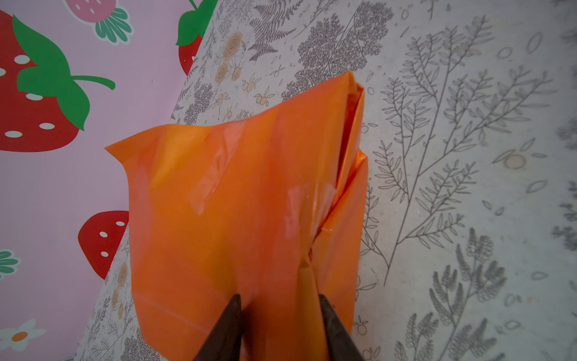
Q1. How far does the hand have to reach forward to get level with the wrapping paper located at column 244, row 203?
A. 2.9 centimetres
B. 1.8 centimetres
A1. A

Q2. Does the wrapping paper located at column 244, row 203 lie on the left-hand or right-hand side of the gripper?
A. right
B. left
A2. B

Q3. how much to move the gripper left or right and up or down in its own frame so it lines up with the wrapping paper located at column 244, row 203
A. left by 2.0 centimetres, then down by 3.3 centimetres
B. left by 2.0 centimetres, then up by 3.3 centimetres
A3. B

